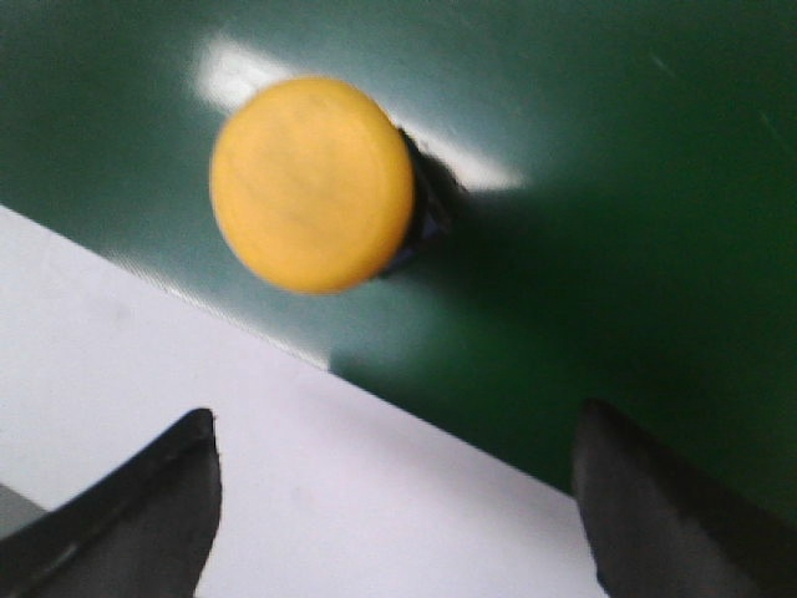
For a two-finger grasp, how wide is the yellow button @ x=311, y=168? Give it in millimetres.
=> 35 mm
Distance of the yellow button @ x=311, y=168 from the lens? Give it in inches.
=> 4.0 in
